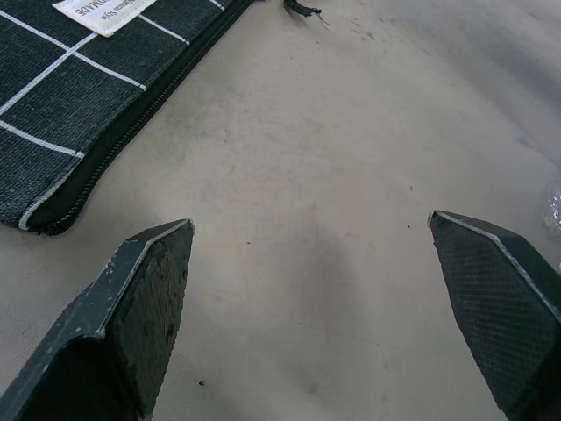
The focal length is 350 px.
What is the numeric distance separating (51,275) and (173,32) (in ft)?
0.387

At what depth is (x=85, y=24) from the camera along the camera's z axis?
0.459ft

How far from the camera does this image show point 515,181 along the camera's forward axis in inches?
7.59

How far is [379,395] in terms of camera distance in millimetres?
116

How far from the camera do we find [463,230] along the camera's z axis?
0.083 metres

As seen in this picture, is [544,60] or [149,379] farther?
[544,60]

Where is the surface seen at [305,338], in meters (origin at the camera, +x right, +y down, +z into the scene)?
(0.008, 0.043, 0.118)

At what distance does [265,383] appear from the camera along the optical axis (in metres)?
0.107

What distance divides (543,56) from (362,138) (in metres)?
0.244

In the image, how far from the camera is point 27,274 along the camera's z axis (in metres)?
0.099

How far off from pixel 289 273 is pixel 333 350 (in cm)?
3.0

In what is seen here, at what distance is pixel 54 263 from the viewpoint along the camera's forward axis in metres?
0.103

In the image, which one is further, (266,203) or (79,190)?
(266,203)

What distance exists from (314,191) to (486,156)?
11.5 centimetres

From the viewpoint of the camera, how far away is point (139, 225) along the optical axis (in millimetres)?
117

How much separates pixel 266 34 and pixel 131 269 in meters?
0.167

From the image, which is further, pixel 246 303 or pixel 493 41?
pixel 493 41

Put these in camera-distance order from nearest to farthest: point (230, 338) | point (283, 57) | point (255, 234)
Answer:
1. point (230, 338)
2. point (255, 234)
3. point (283, 57)

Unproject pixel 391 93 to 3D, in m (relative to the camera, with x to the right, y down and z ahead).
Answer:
(0.063, -0.068, 0.199)

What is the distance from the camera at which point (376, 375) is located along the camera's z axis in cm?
11.9

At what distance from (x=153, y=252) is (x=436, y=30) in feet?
0.907

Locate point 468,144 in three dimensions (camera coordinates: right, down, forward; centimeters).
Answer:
(10.6, -3.9, 19.7)

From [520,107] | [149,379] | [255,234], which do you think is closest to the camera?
[149,379]
